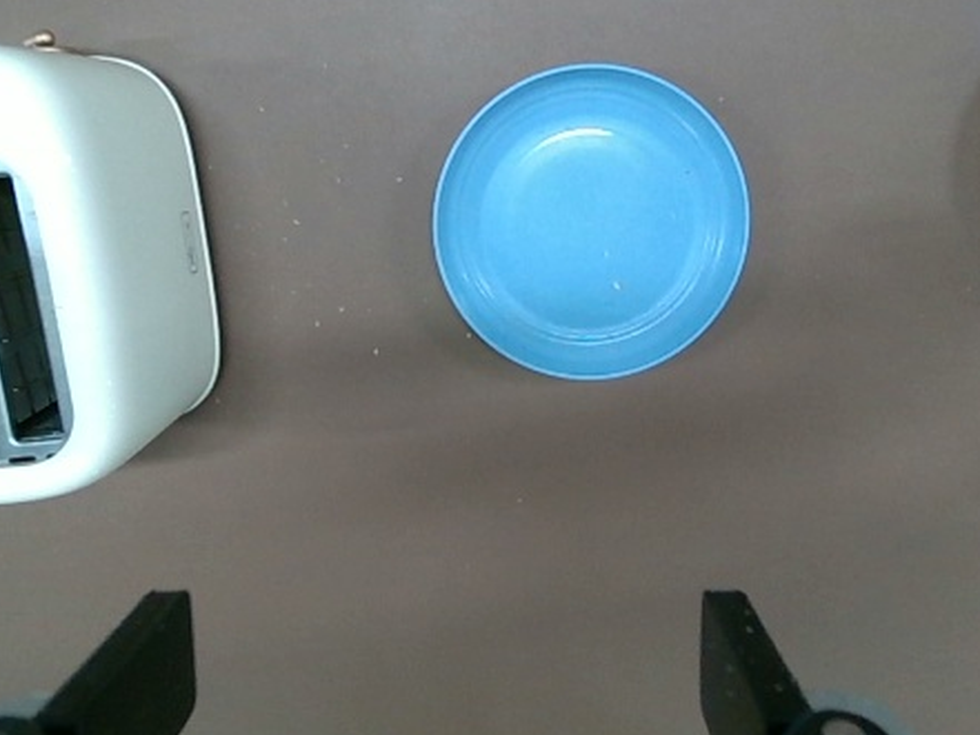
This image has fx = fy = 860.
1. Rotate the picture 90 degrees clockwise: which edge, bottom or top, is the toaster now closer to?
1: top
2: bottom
1
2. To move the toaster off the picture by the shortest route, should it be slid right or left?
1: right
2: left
2
